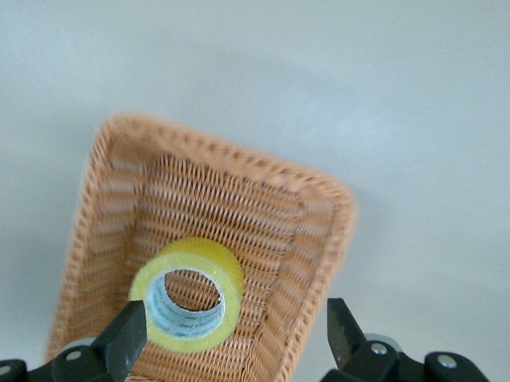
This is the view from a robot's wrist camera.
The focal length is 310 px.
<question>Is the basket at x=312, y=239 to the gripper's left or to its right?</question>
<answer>right</answer>
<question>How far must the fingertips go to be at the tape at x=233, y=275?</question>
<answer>145 millimeters</answer>
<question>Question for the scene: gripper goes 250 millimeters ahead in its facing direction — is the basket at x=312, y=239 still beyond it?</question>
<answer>no</answer>
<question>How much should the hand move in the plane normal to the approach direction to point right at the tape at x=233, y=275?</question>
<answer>12 millimeters to the left, then 40 millimeters down</answer>
